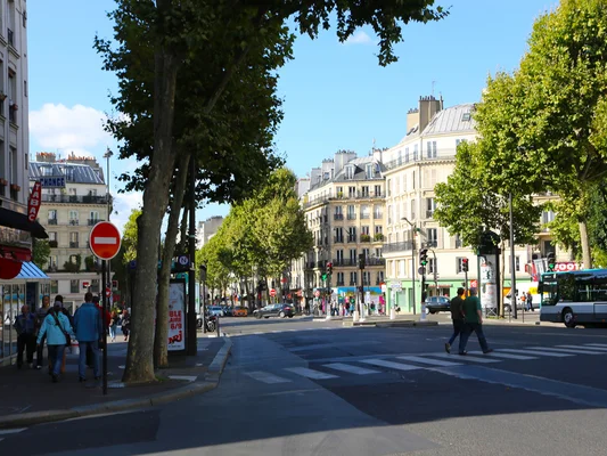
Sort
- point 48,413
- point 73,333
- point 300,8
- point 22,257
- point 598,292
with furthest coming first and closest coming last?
point 598,292 > point 22,257 > point 73,333 > point 300,8 > point 48,413

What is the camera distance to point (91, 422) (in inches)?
473

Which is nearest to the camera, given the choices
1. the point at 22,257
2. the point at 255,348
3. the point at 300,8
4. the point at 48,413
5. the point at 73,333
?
the point at 48,413

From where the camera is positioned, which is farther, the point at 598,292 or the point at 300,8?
the point at 598,292

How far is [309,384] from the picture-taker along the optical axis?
1605 cm

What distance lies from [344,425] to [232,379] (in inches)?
323

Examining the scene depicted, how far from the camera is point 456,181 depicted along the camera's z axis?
2399 inches

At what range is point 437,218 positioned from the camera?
203 feet

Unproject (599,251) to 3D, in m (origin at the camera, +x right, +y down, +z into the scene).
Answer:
(18.32, 1.44, 53.96)

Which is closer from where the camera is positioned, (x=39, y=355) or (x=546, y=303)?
(x=39, y=355)

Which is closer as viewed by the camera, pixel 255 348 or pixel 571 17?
pixel 255 348

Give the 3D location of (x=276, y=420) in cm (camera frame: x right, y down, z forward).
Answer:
(-35, 246, 1123)

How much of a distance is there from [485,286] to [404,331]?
1940 cm

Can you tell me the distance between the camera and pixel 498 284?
183 feet

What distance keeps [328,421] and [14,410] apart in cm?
519

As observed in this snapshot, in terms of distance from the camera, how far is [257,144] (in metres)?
28.3

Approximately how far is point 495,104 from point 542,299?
1096 cm

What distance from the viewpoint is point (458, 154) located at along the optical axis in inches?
2460

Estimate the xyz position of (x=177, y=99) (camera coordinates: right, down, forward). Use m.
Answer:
(-2.86, -2.90, 19.91)

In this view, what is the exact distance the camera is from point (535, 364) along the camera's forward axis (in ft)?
59.3

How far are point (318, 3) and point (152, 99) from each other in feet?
33.7

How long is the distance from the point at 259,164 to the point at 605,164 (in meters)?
23.8

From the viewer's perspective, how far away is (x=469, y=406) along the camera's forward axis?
464 inches
